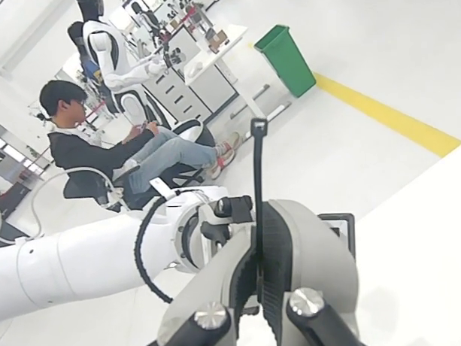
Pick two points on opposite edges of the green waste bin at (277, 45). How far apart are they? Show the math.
Real size ~ 48.6 cm
Opposite edges: (268, 33), (311, 87)
Apparent size = sqrt((311 - 268)**2 + (87 - 33)**2) = 69 px
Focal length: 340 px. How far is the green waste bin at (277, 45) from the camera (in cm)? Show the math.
Depth = focal length * real size / apparent size = 340 * 48.6 / 69 = 239.5 cm
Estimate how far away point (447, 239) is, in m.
0.389
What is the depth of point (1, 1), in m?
5.137
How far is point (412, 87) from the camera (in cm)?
177.4
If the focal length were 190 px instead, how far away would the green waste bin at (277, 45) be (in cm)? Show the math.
Depth = focal length * real size / apparent size = 190 * 48.6 / 69 = 133.8 cm
